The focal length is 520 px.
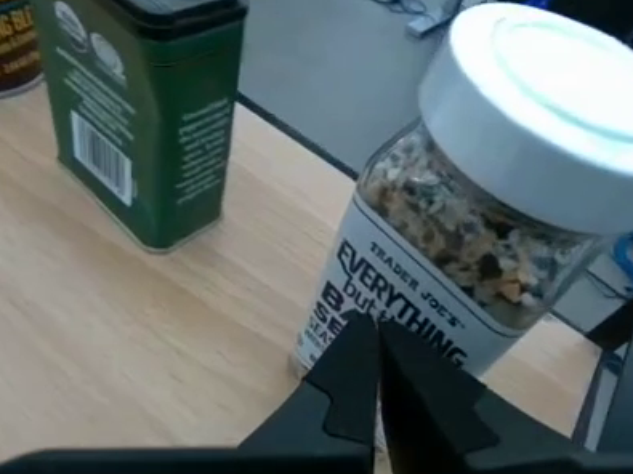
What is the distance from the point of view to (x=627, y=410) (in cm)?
13.0

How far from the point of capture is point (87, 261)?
0.535 feet

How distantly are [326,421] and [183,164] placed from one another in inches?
4.03

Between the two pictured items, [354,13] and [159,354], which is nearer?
[159,354]

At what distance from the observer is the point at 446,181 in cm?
8.4

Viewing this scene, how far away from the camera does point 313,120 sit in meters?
1.719

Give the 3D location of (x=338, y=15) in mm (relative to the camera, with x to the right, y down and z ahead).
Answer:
(97, -950, 2242)

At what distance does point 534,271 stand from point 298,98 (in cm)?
176.7

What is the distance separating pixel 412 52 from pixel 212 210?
219.0 cm

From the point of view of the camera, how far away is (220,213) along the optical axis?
0.185 meters

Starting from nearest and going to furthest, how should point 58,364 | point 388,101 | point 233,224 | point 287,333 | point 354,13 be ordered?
point 58,364
point 287,333
point 233,224
point 388,101
point 354,13

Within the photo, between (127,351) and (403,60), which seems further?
(403,60)

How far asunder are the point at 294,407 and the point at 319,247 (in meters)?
0.123

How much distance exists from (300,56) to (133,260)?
191.3 centimetres

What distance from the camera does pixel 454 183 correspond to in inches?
3.27

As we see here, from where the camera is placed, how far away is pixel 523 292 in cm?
8.6

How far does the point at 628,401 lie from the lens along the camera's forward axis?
13.2 cm

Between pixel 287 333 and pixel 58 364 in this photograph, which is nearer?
pixel 58 364

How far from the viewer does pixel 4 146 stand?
186mm

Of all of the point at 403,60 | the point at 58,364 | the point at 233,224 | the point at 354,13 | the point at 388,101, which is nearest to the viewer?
the point at 58,364

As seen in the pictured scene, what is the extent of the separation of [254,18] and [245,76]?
15.98 inches

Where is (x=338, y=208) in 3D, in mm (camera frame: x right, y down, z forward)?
(9, -11, 202)

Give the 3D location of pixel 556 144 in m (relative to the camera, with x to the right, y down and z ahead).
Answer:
(0.032, -0.012, 0.067)
